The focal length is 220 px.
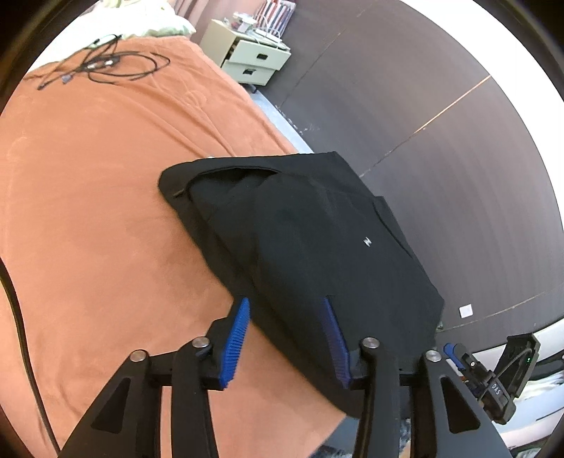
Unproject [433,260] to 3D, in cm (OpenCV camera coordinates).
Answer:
(86.1, 10.0, 102.5)

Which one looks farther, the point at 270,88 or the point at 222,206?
the point at 270,88

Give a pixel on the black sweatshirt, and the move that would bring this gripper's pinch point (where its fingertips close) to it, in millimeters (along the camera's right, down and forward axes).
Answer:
(310, 243), offset (29, -34, 92)

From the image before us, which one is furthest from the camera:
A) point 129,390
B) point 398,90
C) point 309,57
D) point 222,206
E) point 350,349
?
point 309,57

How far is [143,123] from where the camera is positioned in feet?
0.71

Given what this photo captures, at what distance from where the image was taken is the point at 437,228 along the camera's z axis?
93.4cm

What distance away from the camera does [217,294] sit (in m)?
0.20

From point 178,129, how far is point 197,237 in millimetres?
169

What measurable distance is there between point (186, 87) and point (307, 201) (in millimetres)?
304

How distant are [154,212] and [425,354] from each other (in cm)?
24.6

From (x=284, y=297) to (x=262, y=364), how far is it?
0.269 ft

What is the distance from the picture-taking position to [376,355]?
0.07 metres

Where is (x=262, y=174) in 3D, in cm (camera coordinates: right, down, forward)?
(-2.4, -7.9, 24.0)

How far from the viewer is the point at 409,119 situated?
775mm

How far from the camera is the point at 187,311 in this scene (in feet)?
0.59

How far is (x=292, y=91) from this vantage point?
43.10 inches

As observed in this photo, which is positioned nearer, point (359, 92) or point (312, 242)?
point (312, 242)

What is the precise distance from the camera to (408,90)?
0.69 m
